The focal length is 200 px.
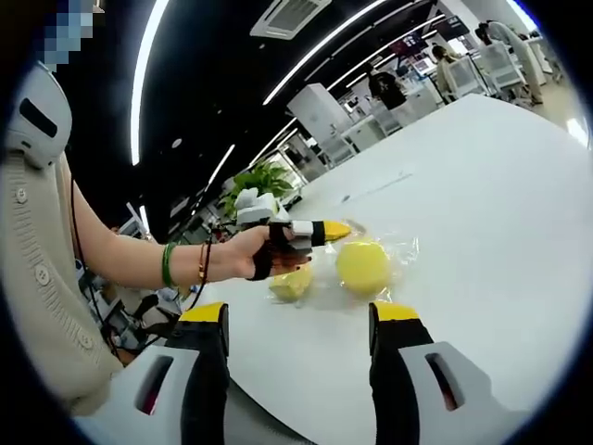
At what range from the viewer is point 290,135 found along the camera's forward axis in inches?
214.88

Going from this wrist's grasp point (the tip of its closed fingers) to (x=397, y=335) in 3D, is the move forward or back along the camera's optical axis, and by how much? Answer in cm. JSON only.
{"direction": "back", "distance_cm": 5.8}

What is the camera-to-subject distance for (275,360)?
0.852ft

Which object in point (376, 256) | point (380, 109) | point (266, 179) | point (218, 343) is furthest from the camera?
point (380, 109)

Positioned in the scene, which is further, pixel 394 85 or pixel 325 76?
pixel 325 76

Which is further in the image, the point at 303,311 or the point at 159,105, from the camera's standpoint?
the point at 159,105

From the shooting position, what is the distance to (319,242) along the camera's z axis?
30.5cm

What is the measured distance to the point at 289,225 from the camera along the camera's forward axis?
29.6cm

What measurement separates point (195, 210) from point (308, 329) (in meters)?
6.355

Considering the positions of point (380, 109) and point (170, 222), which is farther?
point (170, 222)

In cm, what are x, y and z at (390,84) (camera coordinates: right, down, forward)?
(124.2, -180.6, 195.7)

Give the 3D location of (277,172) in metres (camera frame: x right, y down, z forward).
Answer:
(-0.102, -0.228, 0.944)

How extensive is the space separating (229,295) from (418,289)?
25.74 inches

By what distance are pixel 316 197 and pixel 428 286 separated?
78.6cm

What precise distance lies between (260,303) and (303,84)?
6.005 meters

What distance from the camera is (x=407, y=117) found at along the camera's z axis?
215.9 cm

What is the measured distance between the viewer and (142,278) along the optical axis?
0.231m

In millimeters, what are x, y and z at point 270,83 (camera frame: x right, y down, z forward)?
(-613, -2950, 3503)

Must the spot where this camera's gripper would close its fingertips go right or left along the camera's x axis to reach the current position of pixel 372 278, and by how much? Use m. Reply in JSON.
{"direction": "right", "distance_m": 0.092}

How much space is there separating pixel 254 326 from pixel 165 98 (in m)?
3.006

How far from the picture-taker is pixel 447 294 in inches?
6.36

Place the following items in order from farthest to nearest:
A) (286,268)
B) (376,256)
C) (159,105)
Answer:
(159,105)
(286,268)
(376,256)

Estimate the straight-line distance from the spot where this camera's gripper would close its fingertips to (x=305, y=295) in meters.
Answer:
0.259

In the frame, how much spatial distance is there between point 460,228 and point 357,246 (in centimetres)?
16.8

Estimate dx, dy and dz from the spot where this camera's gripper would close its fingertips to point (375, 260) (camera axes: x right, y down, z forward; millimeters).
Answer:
(97, 3, 126)

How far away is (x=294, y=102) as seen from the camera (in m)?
5.217

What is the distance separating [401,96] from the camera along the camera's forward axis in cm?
201.3
